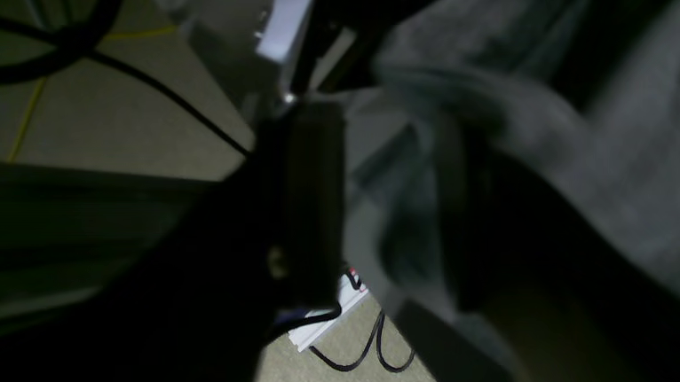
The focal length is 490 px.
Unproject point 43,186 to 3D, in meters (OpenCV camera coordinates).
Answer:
(-0.115, -0.002, 0.203)

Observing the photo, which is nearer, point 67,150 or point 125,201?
point 125,201

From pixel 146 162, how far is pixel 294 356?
0.64m

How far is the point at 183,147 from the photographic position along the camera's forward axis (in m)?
1.28

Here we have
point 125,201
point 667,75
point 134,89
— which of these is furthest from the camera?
point 134,89

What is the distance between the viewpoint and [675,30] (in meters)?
0.17

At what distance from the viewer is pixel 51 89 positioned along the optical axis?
1457mm

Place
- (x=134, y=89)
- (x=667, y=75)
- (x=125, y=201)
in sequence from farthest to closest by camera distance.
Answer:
(x=134, y=89), (x=125, y=201), (x=667, y=75)

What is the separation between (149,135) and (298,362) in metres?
0.70

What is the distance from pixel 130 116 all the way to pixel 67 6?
33.5cm

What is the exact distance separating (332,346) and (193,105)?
2.256ft

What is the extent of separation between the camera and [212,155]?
124.0cm

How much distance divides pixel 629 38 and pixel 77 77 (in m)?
1.53

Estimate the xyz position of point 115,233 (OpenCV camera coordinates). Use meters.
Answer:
(-0.094, 0.018, 0.218)

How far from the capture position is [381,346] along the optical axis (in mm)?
1007

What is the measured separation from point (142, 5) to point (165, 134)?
1.167 ft

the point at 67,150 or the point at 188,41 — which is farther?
the point at 67,150

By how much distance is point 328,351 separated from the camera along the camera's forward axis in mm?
1050

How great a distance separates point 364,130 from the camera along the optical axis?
0.782 feet

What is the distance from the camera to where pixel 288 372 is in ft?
3.56

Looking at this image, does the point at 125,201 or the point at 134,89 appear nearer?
the point at 125,201

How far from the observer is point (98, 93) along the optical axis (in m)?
1.40

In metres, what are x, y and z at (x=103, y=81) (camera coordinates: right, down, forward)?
(-0.642, -0.304, 1.393)
